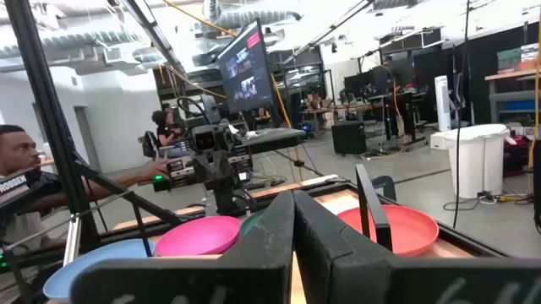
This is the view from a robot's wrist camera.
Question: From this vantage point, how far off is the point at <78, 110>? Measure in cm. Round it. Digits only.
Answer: 483

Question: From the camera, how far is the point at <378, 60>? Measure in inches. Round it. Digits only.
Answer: 206

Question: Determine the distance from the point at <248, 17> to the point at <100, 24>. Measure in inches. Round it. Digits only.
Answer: 84

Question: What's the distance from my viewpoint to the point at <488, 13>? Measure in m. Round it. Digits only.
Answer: 4.06

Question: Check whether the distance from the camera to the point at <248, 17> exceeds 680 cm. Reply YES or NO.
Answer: NO.

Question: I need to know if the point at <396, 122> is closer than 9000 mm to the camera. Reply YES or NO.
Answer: YES.

